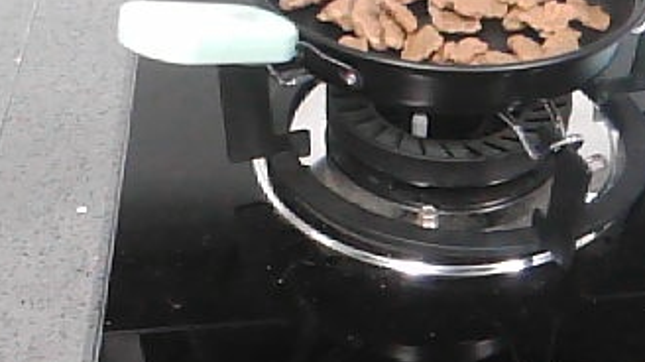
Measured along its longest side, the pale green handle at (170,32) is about 6.0cm.
